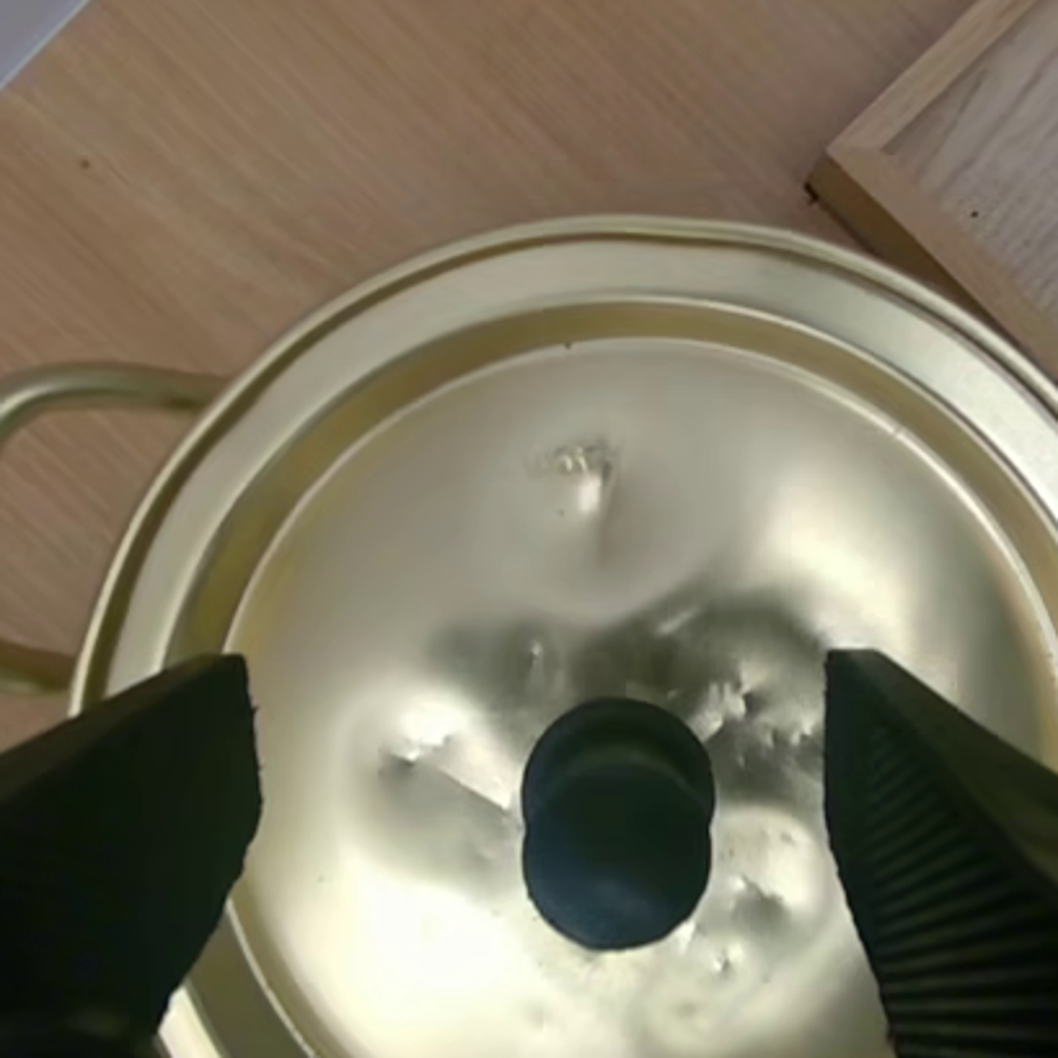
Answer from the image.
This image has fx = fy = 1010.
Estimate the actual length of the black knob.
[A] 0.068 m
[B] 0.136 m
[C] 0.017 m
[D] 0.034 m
D
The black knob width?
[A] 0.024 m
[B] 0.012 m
A
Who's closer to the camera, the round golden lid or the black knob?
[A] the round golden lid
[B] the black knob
B
